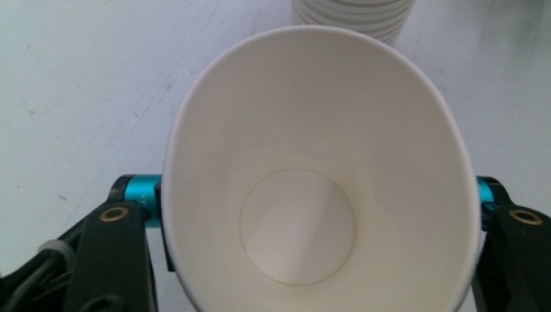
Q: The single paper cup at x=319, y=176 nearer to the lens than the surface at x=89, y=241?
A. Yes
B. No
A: B. No
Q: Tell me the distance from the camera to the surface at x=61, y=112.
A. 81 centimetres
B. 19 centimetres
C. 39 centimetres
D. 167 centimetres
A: B. 19 centimetres
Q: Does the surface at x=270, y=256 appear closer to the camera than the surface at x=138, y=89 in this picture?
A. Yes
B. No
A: A. Yes
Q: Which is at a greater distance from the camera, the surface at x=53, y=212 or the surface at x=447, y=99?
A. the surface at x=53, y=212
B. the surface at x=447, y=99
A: B. the surface at x=447, y=99
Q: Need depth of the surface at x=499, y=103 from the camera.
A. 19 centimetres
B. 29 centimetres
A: A. 19 centimetres
